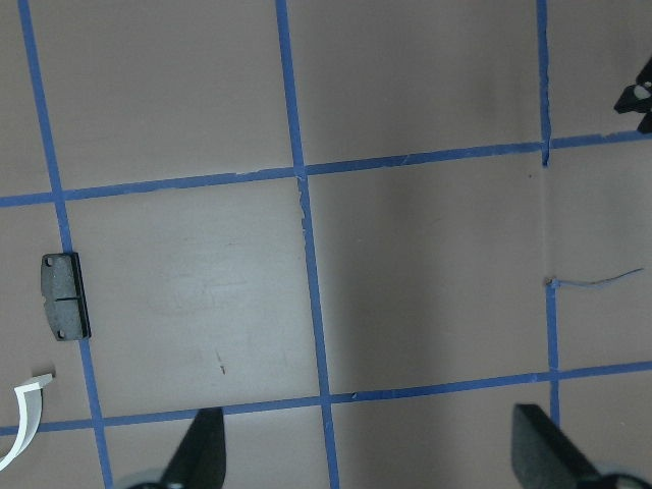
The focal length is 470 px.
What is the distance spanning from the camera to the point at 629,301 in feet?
1.589

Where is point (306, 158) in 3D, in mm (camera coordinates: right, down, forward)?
(-22, -86, 460)

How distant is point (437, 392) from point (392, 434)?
0.216 feet

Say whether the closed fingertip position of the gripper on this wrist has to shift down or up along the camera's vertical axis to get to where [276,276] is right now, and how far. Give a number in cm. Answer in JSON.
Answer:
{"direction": "up", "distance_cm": 2.7}

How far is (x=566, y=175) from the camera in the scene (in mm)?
465

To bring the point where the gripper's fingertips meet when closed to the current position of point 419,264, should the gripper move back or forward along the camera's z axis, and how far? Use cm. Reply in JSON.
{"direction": "forward", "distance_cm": 31.6}

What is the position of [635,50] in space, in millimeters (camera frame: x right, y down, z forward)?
(293, -188, 449)

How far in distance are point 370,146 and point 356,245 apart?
0.321ft

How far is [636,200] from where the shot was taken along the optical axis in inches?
18.49

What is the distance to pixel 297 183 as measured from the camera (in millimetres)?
463

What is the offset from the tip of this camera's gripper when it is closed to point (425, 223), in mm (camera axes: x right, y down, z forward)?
(84, -80, 310)

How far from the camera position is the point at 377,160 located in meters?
0.461

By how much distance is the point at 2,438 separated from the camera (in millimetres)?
497

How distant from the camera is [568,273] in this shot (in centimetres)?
47.9

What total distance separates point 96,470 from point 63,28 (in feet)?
1.472

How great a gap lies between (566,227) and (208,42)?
393mm

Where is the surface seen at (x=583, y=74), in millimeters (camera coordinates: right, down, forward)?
(244, -165, 452)

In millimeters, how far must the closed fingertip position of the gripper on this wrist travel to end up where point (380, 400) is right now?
355

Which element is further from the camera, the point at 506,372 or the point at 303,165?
the point at 506,372

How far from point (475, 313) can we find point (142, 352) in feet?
1.129

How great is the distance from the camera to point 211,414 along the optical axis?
140 mm

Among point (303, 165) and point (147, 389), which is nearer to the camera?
point (303, 165)

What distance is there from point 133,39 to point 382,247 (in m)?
0.308

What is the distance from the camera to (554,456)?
117 millimetres

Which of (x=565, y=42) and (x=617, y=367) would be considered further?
(x=617, y=367)
